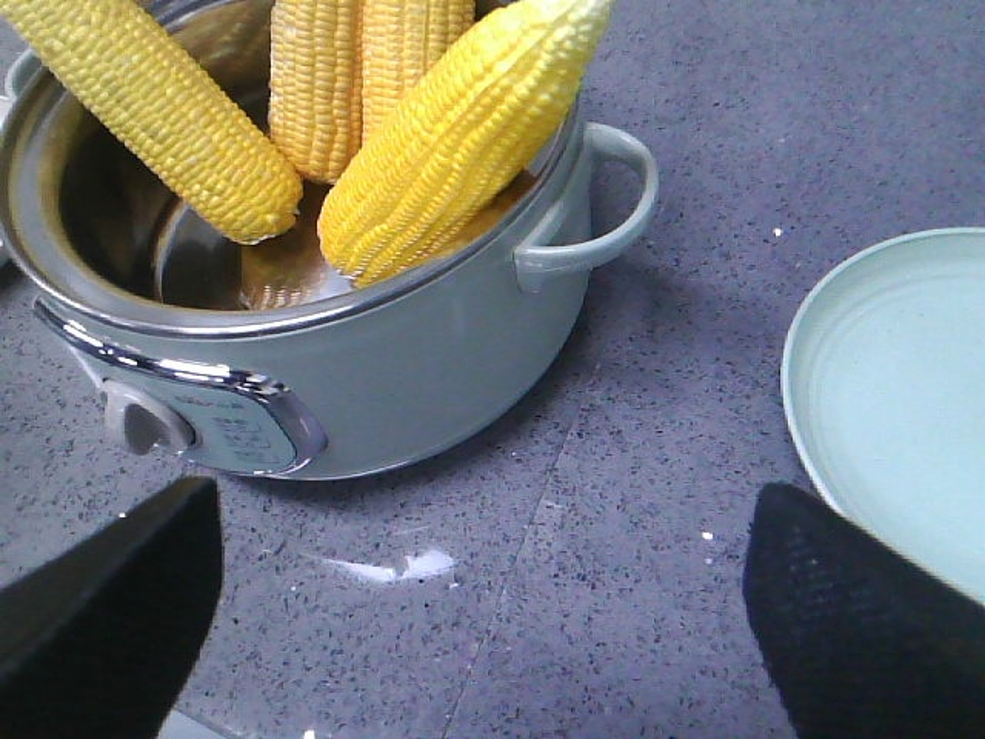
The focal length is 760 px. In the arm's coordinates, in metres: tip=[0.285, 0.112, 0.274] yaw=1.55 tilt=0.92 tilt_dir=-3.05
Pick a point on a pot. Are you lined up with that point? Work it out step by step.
Pot: at (363, 381)
Where the gripper would land, going straight down: (550, 701)
Error right in the image ≈ -0.059 m
Error up in the image ≈ 0.092 m
Image right, in the arm's axes = (cos(yaw), sin(yaw)) = (cos(1.55), sin(1.55)) = (0.021, 1.000)
Image up, in the arm's axes = (-sin(yaw), cos(yaw)) = (-1.000, 0.021)
Move = error right * image right + error up * image up = -0.059 * (0.021, 1.000) + 0.092 * (-1.000, 0.021) = (-0.093, -0.057) m
Target = tip + move = (0.285, 0.112) + (-0.093, -0.057) = (0.192, 0.055) m
Length of the move = sqrt((-0.093)^2 + (-0.057)^2) = 0.109 m
Lined up (within 0.02 m)? 0.109 >= 0.02, so no
